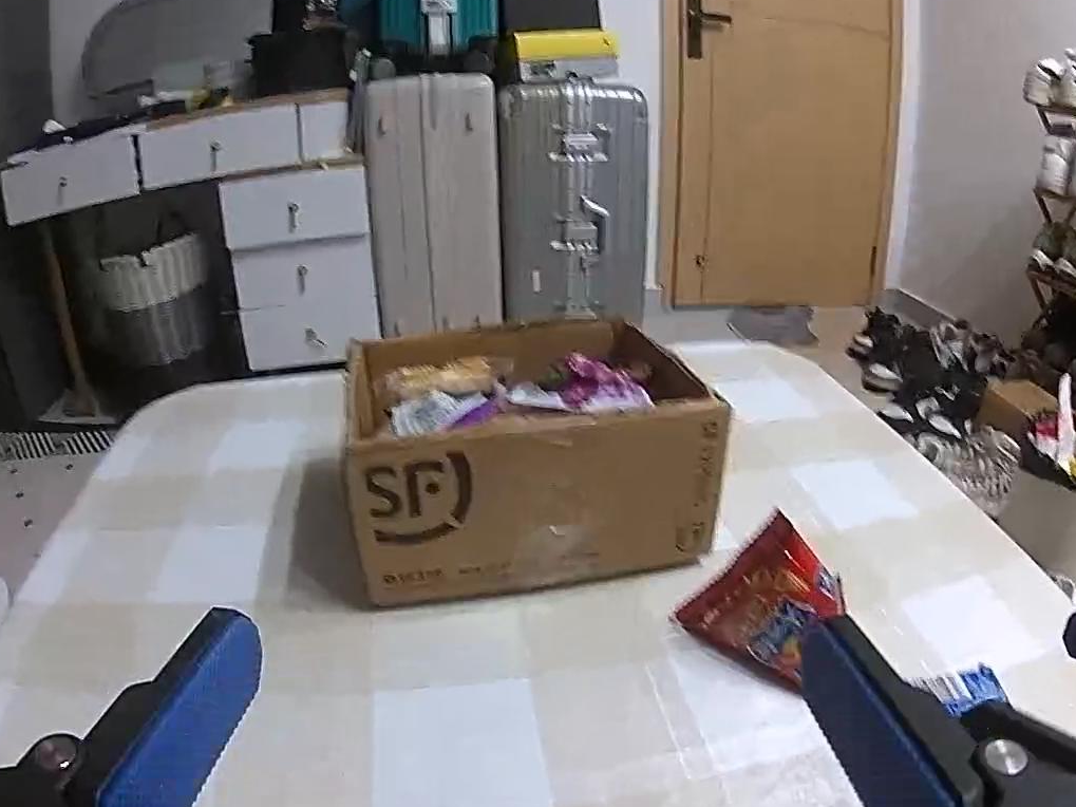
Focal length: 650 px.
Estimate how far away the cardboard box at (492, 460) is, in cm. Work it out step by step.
Physical size: about 23.1 cm
Endpoints: (344, 478), (727, 432)
Size in the image = sqrt((727 - 344)^2 + (478 - 432)^2) = 386 px
Depth = focal length * physical size / size in the image = 650 * 23.1 / 386 = 38.9 cm
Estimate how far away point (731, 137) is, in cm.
235.6
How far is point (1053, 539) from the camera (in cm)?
93.6
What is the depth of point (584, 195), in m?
1.797
